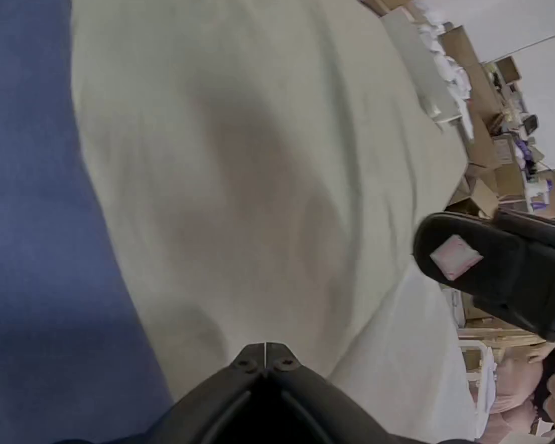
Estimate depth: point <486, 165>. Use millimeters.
That's 1051 millimeters.

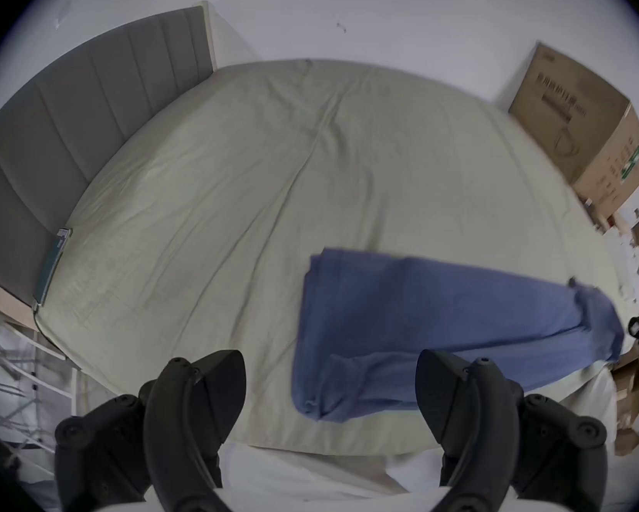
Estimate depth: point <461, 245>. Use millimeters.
That's 250 millimeters.

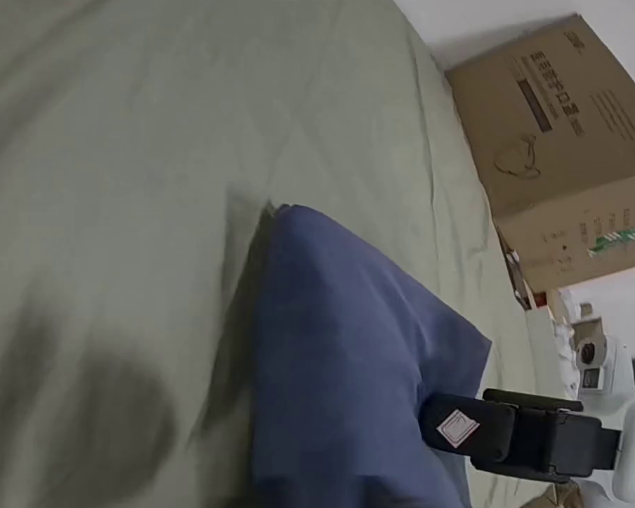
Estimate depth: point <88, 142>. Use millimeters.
That's 140 millimeters.

